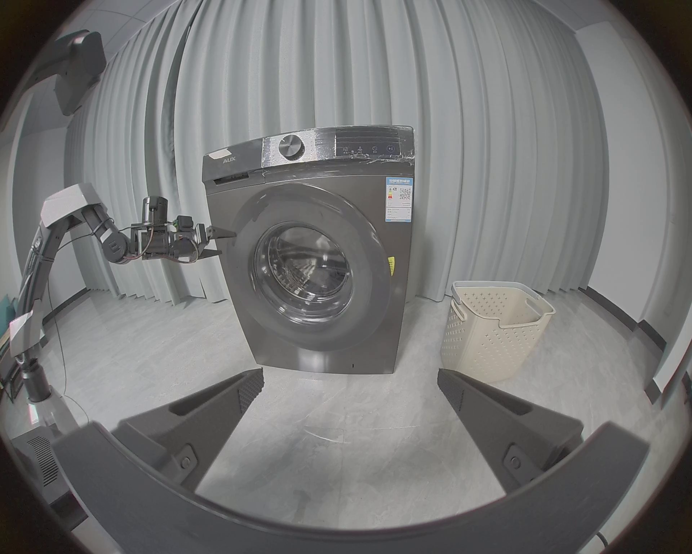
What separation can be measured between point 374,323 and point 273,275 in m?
0.361

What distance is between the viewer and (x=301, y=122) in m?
0.773

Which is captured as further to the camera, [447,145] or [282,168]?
[447,145]

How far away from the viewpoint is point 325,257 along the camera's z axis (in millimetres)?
572

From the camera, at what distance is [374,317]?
578 mm

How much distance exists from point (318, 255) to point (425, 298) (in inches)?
37.00

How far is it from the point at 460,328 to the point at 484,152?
37.60 inches

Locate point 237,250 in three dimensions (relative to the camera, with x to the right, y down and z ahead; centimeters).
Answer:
(-33.1, -7.9, 51.7)

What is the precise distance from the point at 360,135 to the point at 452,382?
485mm

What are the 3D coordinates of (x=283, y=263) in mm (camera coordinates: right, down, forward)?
(-202, -42, 580)

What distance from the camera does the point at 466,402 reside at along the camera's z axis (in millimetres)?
69

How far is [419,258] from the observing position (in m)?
1.102

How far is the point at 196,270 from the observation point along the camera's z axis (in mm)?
1140

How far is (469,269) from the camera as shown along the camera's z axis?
108.3 cm

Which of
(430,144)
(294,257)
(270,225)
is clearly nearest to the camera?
(270,225)

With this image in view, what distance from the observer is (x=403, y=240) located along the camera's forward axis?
0.474 m

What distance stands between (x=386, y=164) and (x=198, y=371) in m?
1.104

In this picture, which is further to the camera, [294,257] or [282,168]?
[294,257]

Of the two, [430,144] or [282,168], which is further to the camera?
[430,144]

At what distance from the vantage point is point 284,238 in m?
0.530

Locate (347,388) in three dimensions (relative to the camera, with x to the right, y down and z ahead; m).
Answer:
(0.003, 0.433, 0.660)

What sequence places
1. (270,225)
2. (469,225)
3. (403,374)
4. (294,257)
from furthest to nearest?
1. (469,225)
2. (403,374)
3. (294,257)
4. (270,225)

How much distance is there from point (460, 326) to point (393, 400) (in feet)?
1.193
